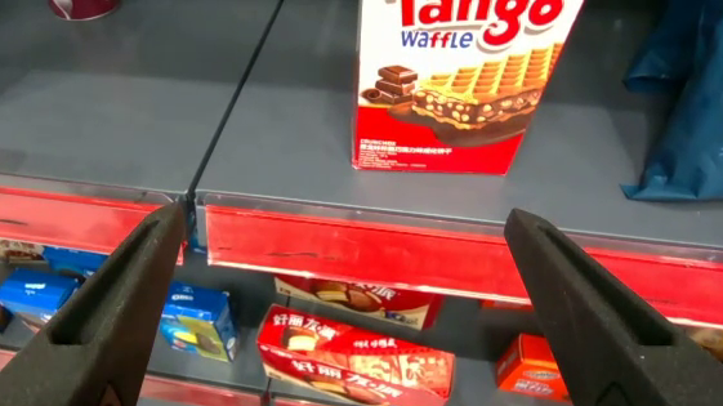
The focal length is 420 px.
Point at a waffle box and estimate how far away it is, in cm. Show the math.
Position in the image: (458, 56)
Endpoints: (357, 81), (543, 87)
Span in the image = √((543 − 357)² + (87 − 81)²) = 186 px
Actual span ≈ 9.7 cm
Depth = focal length × actual span / span in the image = 420 × 9.7 / 186 = 21.9 cm
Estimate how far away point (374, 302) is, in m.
0.606
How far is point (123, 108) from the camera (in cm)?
32.7
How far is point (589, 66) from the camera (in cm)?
33.7
